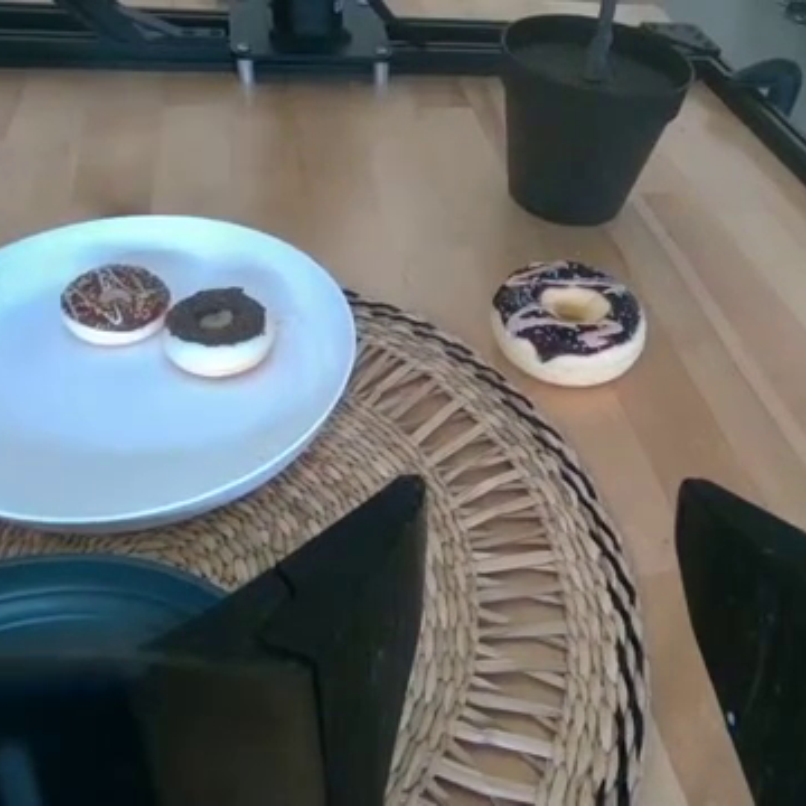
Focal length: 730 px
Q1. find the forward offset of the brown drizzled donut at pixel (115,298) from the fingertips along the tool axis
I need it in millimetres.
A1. 247 mm

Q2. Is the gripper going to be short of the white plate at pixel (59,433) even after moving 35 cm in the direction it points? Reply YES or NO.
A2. NO

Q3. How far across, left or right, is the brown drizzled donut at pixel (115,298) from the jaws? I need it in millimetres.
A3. 191 mm to the left

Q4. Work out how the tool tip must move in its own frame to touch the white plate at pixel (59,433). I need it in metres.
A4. 0.197 m to the left, 0.065 m down and 0.191 m forward

